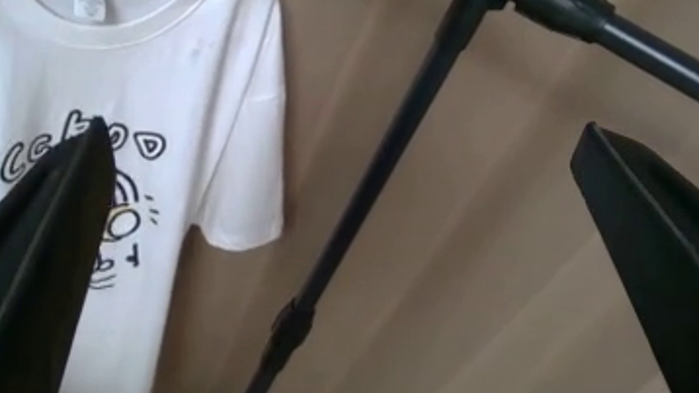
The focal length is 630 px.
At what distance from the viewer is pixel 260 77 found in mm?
674

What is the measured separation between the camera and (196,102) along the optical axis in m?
0.657

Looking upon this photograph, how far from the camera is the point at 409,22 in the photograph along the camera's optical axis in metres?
0.679

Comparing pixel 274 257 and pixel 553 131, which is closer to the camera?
pixel 553 131

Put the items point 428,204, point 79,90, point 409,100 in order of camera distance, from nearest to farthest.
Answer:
point 409,100 < point 79,90 < point 428,204

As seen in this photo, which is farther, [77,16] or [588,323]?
[588,323]

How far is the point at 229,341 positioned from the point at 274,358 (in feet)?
1.684

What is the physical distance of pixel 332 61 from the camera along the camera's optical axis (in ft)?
2.433

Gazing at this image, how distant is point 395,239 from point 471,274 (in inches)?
4.12

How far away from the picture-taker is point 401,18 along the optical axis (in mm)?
680

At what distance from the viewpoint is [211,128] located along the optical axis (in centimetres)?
69.3

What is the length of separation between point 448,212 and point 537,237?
106 millimetres

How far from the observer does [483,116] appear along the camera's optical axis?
691 millimetres

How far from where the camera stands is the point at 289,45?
75.1cm

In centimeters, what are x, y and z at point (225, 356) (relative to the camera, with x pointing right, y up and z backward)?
(-22.9, -29.5, -115.0)

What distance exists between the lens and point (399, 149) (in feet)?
1.577

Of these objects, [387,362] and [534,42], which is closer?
[534,42]

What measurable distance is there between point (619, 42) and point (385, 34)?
34.6 cm

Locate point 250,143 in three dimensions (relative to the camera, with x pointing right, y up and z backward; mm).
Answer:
(-114, 61, -721)

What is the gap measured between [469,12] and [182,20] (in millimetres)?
310

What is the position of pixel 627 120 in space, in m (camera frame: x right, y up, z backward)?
(0.267, 0.074, -0.624)

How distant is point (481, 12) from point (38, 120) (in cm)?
42.9

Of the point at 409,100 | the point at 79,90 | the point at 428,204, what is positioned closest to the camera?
the point at 409,100
